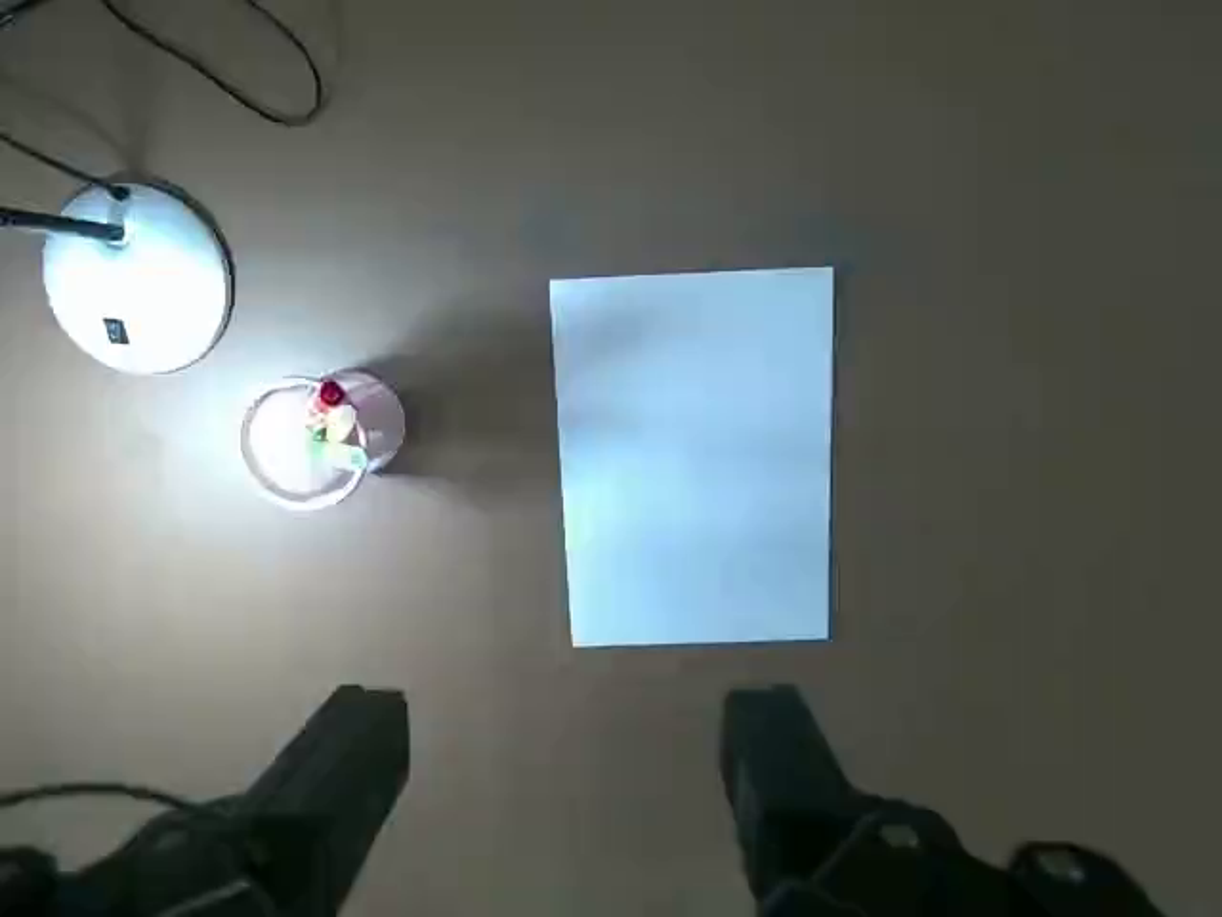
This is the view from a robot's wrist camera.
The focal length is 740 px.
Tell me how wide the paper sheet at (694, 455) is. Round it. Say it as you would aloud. Twenty-one centimetres
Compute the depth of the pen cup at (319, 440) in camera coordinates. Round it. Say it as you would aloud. Fifty-one centimetres
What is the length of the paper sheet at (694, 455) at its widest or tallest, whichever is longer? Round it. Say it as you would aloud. Thirty centimetres
